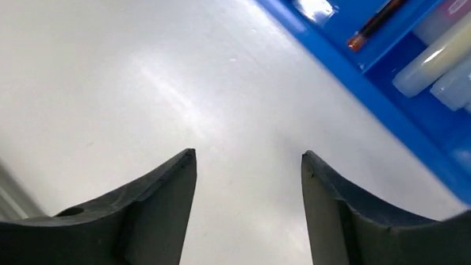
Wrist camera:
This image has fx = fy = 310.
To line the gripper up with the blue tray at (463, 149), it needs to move 15 cm to the right.
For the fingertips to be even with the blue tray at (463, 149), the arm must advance 4 cm.
